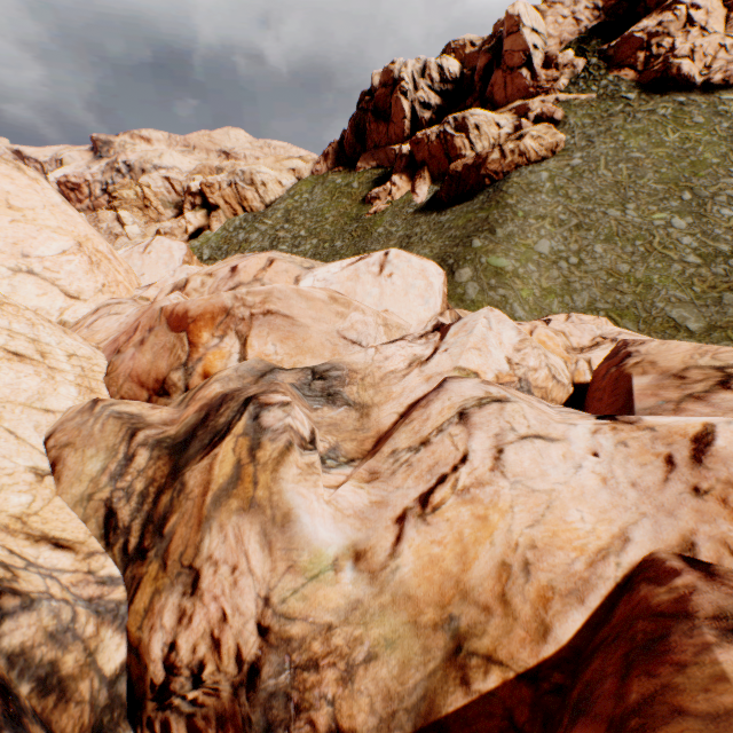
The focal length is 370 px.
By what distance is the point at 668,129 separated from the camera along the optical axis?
31.3m

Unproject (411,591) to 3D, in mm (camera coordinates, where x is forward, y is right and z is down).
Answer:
(5145, 635, 3159)

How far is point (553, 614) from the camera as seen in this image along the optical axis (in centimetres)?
442

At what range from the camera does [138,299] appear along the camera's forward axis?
1616cm

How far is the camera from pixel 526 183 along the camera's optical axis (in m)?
30.9

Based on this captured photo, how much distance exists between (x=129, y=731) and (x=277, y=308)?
8.31 m

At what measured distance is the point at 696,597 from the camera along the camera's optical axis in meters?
3.83

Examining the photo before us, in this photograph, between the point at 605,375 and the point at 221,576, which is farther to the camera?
the point at 605,375

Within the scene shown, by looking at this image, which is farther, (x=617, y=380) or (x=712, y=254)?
(x=712, y=254)

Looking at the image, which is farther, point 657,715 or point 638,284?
point 638,284

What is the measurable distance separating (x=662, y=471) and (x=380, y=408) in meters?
5.32

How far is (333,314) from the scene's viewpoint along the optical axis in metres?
10.5

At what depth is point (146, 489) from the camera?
689 centimetres

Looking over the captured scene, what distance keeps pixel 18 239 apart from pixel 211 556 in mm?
16951

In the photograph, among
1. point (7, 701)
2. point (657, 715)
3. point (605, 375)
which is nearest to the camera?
point (657, 715)

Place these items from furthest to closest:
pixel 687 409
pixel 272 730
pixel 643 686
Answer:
pixel 687 409, pixel 272 730, pixel 643 686

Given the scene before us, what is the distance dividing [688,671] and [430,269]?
38.0ft

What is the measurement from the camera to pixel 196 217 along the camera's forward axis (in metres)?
52.8

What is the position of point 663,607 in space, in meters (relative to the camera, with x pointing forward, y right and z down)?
(3.86, 3.13, 2.54)

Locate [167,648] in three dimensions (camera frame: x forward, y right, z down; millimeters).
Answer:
(5434, -2946, 4186)

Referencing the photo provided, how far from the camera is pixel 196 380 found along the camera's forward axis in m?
9.32

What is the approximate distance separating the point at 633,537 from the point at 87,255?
21.9 metres

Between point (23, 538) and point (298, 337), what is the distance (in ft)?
21.8
